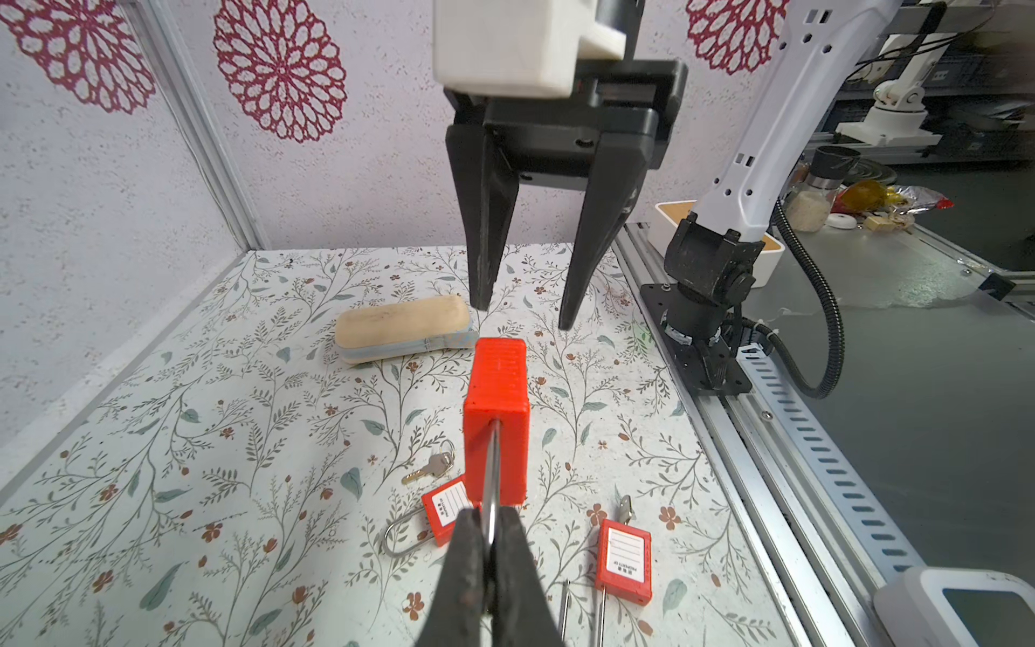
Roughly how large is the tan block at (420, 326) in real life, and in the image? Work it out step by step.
True span ≈ 17.5 cm
Edges: (334, 338), (473, 319)
Span in the image = √((473 − 334)² + (338 − 319)²) = 140 px
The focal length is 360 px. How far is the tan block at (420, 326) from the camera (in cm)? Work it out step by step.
Depth = focal length × true span / span in the image = 360 × 17.5 / 140 = 45.0 cm
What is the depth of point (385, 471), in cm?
36.7
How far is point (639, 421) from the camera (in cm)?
39.5
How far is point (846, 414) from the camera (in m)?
0.391
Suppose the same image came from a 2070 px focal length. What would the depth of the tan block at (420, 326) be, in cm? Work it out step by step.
Depth = focal length × true span / span in the image = 2070 × 17.5 / 140 = 258.8 cm
